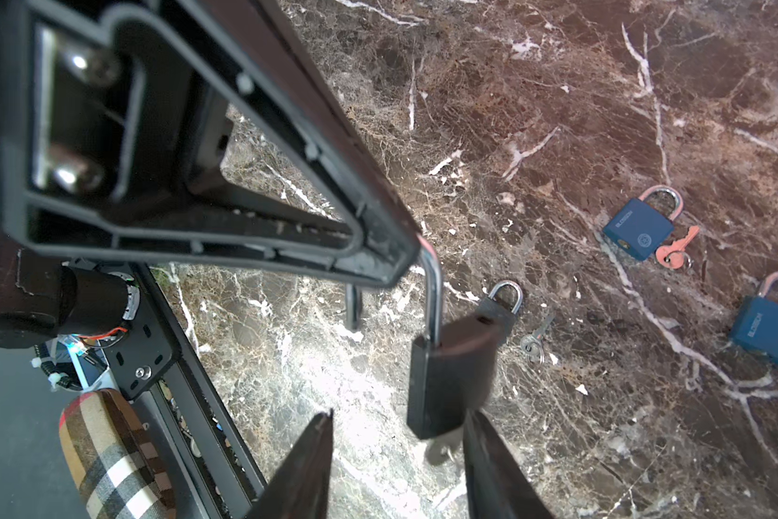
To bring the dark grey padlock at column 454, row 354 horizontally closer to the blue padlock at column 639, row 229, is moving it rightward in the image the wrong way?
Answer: No
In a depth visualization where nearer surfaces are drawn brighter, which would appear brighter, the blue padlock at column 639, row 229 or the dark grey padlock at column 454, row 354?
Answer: The dark grey padlock
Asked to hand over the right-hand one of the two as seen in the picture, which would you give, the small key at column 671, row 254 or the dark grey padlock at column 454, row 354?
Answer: The small key
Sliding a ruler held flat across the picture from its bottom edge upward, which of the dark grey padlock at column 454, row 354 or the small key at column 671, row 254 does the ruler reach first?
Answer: The dark grey padlock
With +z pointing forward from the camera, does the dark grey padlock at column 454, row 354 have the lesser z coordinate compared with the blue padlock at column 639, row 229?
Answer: Yes
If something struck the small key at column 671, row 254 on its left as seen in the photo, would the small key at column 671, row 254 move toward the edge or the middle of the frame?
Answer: The edge
